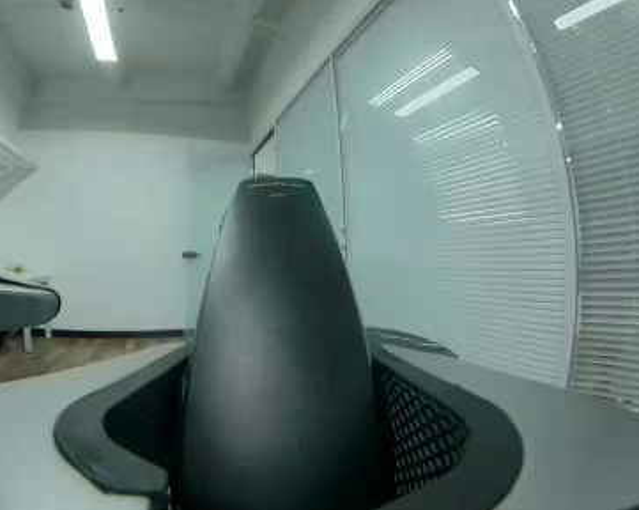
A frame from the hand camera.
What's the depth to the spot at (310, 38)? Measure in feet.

About 5.9 ft.

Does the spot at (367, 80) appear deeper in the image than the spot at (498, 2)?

Yes.

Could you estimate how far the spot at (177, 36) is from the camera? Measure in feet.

About 7.1 ft.

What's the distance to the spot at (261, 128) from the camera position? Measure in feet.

About 9.5 ft.

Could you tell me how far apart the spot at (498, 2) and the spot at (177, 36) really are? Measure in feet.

About 10.5 ft.

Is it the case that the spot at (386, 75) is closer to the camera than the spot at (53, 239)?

Yes.

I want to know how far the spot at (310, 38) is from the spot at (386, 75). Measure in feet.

About 3.7 ft.

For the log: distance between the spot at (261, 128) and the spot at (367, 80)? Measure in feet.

About 6.3 ft.

